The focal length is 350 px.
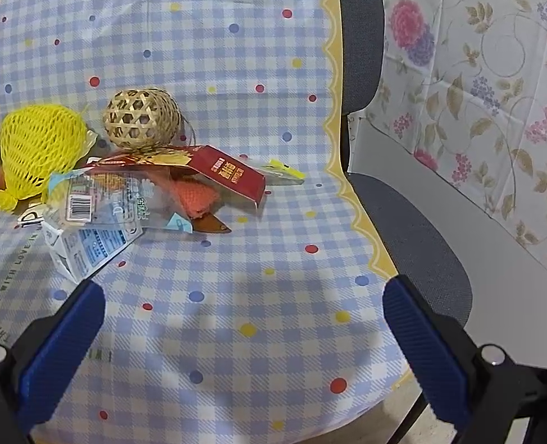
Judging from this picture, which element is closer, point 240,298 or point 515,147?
point 240,298

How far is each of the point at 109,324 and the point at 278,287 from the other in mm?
169

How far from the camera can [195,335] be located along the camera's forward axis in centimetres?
29.2

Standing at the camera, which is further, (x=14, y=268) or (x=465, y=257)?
(x=465, y=257)

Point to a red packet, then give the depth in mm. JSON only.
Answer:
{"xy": [226, 169], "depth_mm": 383}

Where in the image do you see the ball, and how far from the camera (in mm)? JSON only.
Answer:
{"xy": [142, 118], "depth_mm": 347}

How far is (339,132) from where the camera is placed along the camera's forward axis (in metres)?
0.539

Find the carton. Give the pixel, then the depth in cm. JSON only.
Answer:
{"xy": [91, 245], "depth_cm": 31.7}

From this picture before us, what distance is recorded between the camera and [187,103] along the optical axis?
1.566 feet

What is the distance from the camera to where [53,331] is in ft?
0.242

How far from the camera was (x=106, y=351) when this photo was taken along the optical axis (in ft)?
0.886

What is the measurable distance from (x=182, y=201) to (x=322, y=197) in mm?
199

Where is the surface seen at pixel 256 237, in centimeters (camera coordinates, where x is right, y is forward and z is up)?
(-2.0, 41.2, -1.8)

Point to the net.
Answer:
(38, 146)

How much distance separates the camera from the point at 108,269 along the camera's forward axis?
336 millimetres

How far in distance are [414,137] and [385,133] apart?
0.329 feet

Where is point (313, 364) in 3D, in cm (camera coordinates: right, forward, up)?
(3.7, 28.4, -12.4)

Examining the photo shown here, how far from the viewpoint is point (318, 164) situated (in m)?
0.546

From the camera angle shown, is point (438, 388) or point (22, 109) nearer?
point (438, 388)

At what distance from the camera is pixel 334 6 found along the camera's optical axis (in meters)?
0.447

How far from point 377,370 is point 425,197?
0.518 meters
